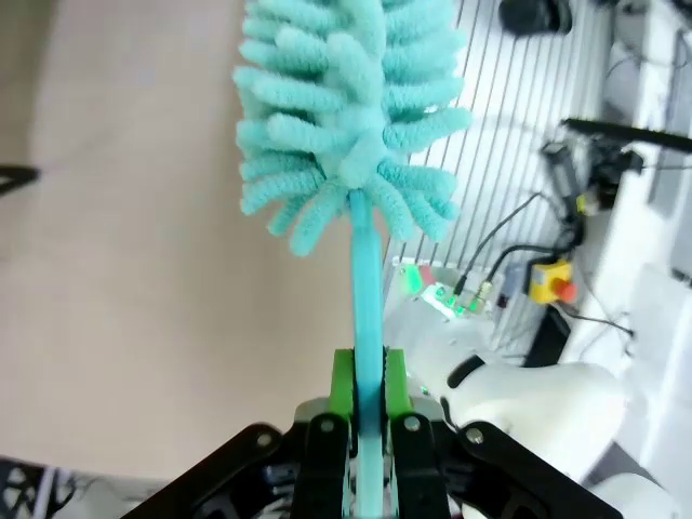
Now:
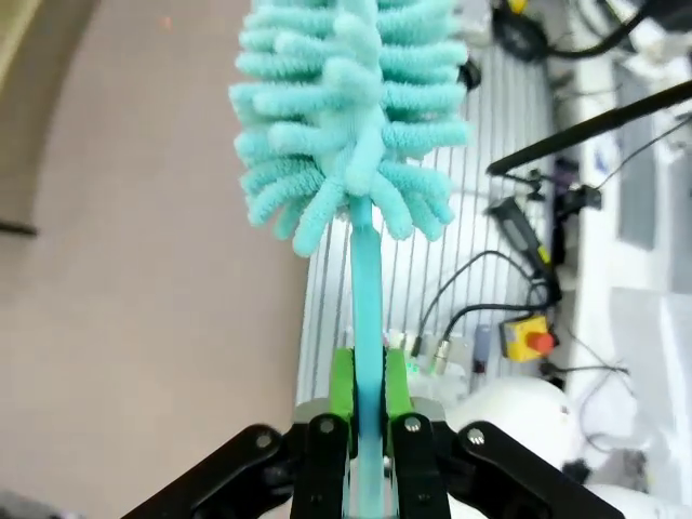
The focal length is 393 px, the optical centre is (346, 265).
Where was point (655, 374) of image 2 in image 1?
[660, 348]
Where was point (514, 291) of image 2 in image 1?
[546, 232]
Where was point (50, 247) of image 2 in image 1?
[60, 192]
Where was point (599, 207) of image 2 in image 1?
[639, 172]
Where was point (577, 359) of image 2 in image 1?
[589, 310]
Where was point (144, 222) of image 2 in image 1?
[198, 157]
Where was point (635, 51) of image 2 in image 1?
out of view
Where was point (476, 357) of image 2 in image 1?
[502, 292]
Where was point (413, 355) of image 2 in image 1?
[455, 293]
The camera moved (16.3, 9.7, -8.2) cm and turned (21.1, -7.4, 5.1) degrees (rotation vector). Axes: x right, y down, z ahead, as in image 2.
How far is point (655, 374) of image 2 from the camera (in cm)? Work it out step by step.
In image 1: (660, 348)
Lens distortion: too large to triangulate
Depth ≈ 46.4 cm
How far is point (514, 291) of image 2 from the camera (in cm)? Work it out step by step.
In image 1: (546, 232)
Lens distortion: too large to triangulate
Depth ≈ 72.4 cm
